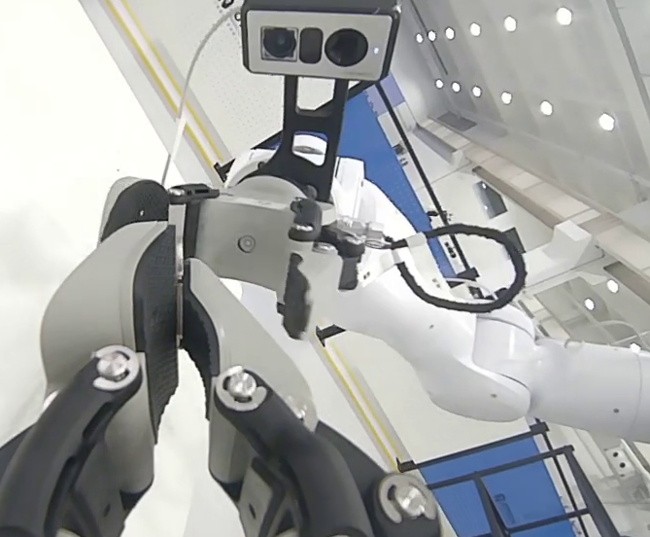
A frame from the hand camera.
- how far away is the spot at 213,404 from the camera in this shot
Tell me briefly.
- Maybe 3.4 inches.
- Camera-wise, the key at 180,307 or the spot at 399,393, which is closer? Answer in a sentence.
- The key at 180,307 sits closer.
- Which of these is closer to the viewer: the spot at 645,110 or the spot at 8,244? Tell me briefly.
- Looks like the spot at 8,244.
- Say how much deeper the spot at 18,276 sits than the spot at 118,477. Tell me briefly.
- Roughly 7.5 inches farther from the camera.
